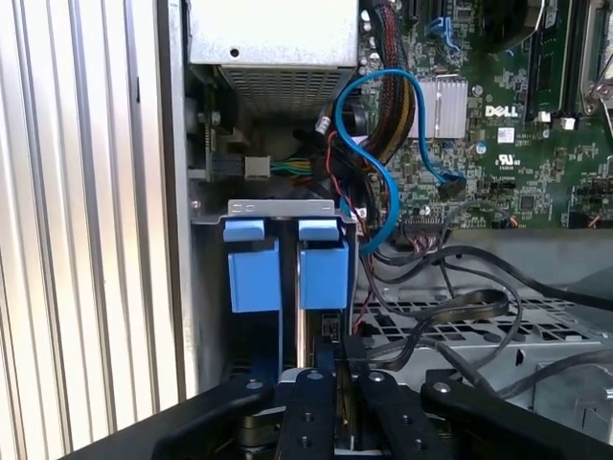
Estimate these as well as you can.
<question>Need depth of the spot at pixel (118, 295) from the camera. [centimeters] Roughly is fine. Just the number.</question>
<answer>32</answer>
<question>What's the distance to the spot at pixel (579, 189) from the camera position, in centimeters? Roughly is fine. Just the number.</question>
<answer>30</answer>
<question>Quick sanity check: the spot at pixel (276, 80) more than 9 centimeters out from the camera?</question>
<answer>yes</answer>
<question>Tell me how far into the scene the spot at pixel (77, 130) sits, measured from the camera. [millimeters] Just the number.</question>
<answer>296</answer>
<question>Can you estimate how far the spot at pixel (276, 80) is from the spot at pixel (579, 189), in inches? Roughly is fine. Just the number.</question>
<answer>11</answer>
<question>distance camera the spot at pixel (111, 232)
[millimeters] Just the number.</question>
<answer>310</answer>
